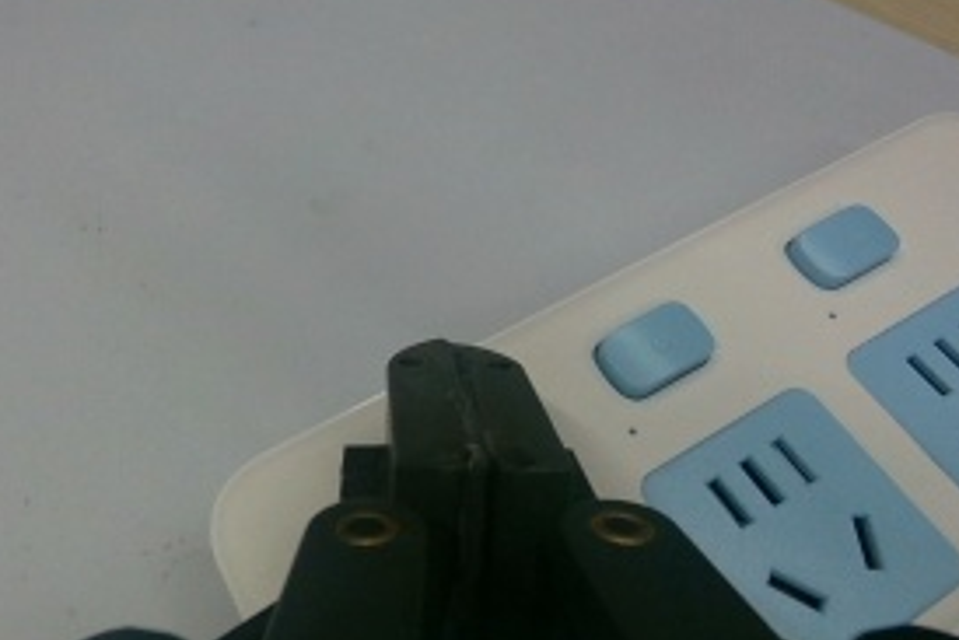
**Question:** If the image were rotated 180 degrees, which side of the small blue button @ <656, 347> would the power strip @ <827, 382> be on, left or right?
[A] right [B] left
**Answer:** [B] left

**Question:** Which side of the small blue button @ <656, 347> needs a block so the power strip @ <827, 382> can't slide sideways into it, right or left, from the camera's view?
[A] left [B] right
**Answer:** [B] right

